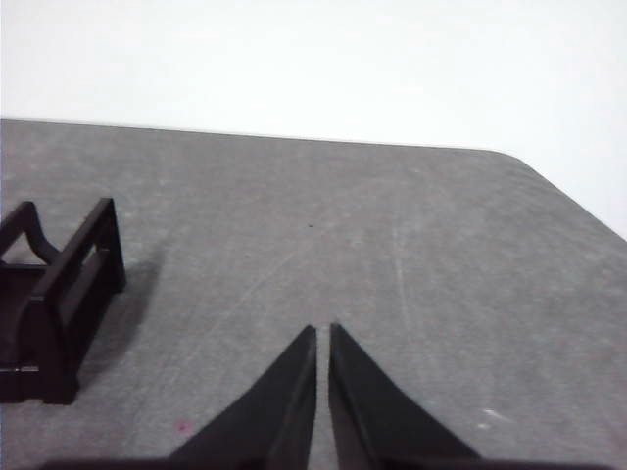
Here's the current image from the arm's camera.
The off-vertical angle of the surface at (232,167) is 90 deg.
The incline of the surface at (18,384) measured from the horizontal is 79 deg.
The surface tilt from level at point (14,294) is 12 deg.
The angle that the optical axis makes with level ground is 30 deg.
